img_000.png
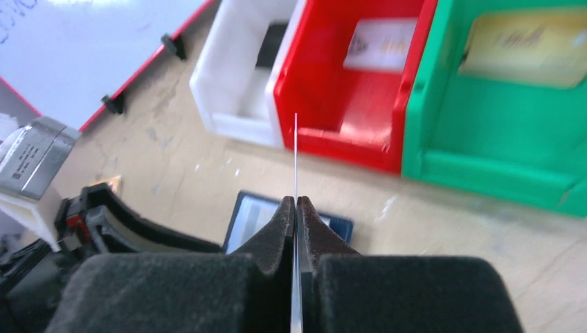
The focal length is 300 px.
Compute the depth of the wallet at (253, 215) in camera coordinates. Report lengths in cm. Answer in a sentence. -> It's about 33.7 cm away.
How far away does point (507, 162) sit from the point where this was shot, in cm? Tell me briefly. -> 24.5 cm, roughly.
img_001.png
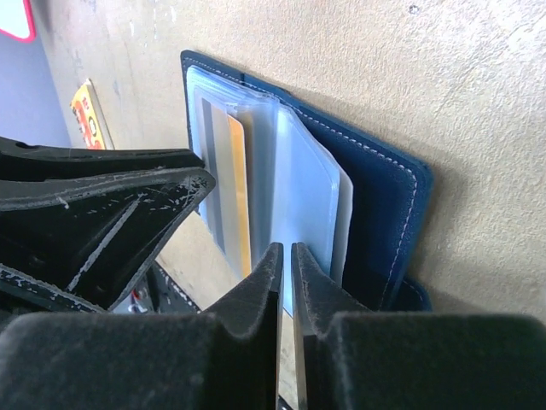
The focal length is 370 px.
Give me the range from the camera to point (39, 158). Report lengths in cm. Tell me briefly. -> Roughly 17.1 cm from the viewpoint.
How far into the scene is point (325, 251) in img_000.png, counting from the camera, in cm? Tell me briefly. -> Looks like 8.1 cm.
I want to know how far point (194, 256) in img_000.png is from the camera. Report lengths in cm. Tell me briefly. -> 3.4 cm, roughly.
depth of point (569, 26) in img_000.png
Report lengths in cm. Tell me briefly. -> Roughly 23.9 cm.
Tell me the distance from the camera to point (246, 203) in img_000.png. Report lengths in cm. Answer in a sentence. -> It's roughly 34.6 cm from the lens.
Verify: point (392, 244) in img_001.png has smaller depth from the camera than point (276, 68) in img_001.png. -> Yes
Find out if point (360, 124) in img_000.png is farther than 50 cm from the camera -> No
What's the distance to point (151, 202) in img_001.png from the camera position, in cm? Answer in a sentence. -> I'd say 17.5 cm.
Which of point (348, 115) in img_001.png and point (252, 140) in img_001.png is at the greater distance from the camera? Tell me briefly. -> Farther: point (252, 140) in img_001.png
